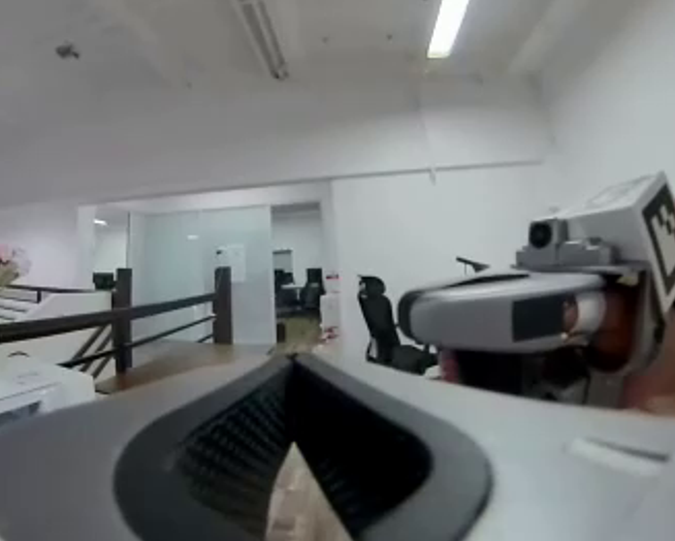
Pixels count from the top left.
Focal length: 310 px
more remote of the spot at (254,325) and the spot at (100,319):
The spot at (254,325).
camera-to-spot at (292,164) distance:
10.2ft.
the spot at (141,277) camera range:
15.6ft.
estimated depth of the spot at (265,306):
16.5ft.
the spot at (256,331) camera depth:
16.6ft.
